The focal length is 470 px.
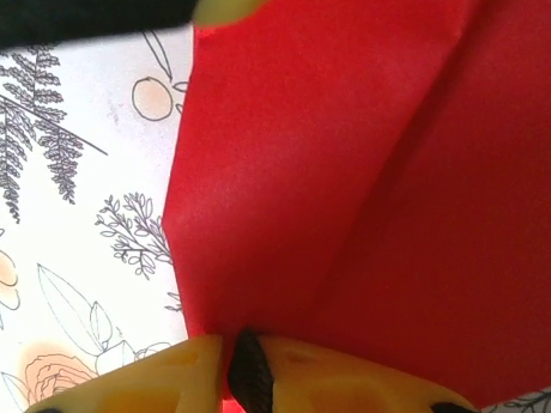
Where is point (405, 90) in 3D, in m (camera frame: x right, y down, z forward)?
(0.018, -0.016, 0.066)

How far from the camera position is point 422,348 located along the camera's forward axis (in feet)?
0.27

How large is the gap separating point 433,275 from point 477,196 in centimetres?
1.5

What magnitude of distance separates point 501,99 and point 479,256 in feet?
0.08

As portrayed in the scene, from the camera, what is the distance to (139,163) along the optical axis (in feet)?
0.29

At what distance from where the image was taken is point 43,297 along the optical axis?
11.2 cm

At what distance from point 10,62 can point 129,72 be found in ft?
0.10

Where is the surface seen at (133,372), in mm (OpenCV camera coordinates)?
(-22, 26, 74)

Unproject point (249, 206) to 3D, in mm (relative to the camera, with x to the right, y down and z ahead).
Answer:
(-5, 0, 81)

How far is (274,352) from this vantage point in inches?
3.20

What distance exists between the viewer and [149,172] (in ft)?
0.29

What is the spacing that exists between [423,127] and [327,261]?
0.03 m

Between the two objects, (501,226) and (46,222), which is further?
(46,222)

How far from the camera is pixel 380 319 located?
0.08m

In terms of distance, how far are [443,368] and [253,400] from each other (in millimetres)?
32

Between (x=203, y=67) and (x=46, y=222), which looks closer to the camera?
(x=203, y=67)

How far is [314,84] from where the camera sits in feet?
0.23

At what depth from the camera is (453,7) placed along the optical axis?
0.06m

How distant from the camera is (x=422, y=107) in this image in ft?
0.22

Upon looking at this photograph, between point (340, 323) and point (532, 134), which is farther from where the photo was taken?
point (340, 323)
